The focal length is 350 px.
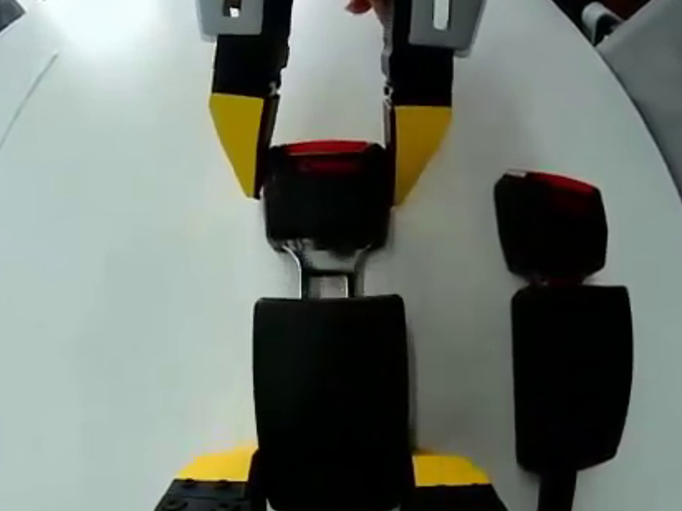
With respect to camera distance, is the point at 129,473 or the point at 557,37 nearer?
the point at 129,473

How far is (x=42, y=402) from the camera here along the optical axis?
121 mm

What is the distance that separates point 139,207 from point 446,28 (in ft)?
0.54

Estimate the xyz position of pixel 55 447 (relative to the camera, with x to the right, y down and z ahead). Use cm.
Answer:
(-14.5, 9.5, 11.3)

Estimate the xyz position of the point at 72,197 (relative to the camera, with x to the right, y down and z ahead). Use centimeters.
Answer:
(-16.1, -3.8, 16.5)

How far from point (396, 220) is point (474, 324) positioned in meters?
0.06

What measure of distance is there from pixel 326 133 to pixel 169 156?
87mm

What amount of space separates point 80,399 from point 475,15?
0.771 feet

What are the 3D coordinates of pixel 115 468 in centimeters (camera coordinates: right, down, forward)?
(-10.3, 9.6, 11.3)

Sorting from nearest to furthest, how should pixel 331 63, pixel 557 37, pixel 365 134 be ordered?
1. pixel 365 134
2. pixel 331 63
3. pixel 557 37

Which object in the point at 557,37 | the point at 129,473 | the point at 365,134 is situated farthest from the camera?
the point at 557,37

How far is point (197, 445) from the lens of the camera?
12.1 centimetres

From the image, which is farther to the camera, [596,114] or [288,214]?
[596,114]

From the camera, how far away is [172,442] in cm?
12.0

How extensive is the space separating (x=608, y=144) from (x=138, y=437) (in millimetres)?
326

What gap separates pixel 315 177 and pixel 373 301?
5.4 centimetres

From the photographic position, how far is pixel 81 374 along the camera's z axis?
129 millimetres

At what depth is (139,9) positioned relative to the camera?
251mm

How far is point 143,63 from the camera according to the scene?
20.9 cm

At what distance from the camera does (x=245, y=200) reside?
0.16m

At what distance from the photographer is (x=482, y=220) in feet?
0.52

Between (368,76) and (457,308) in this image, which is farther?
(368,76)

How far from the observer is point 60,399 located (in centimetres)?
12.3
